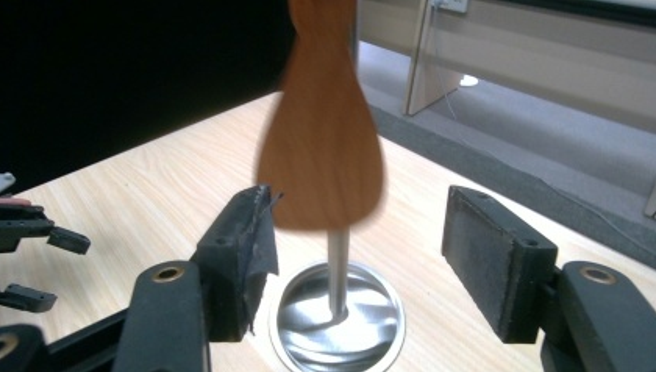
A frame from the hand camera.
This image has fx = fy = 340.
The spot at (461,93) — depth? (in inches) roughly 99.3 inches
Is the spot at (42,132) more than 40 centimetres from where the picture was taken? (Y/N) Y
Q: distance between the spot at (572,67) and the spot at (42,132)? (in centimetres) roughly 196.5 centimetres
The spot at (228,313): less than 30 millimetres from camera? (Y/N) N
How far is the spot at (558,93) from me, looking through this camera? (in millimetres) roughly 1581 millimetres
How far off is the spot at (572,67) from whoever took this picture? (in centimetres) roughly 149.2 centimetres
